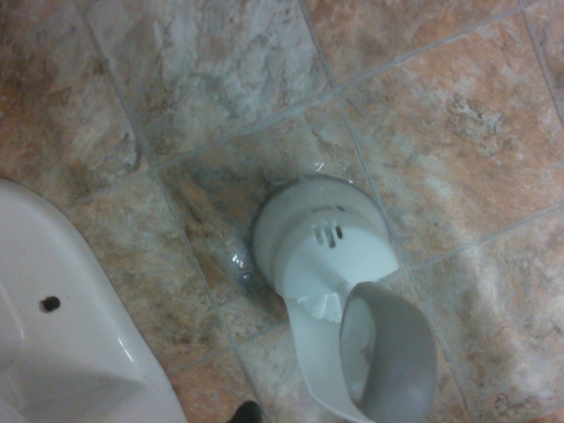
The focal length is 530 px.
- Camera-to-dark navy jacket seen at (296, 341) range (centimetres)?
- not in view
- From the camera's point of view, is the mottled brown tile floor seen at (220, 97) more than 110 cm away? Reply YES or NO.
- NO
